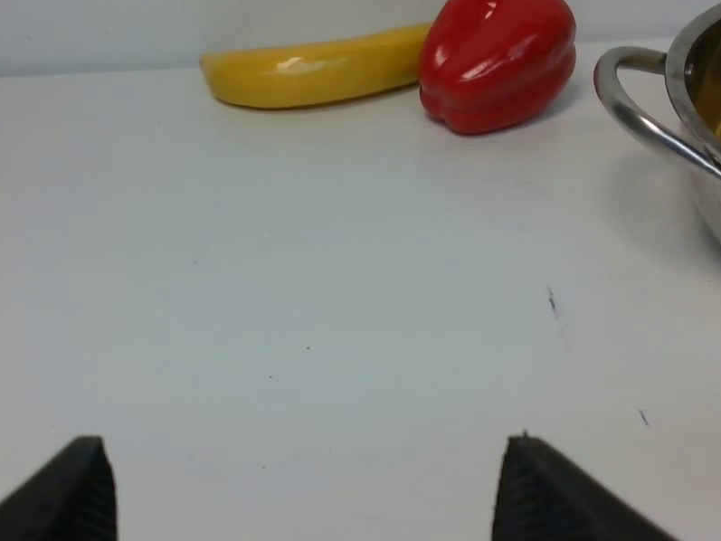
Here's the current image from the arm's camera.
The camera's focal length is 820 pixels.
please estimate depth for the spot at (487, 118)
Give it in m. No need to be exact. 0.46 m from the camera.
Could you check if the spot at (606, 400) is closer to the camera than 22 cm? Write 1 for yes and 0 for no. 0
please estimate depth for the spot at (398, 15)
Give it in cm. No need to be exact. Around 53 cm.
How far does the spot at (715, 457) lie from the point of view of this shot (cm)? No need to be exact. 29 cm or so.
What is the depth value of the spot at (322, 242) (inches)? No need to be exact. About 15 in.
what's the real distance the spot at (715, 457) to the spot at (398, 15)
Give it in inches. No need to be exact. Just about 13 in.
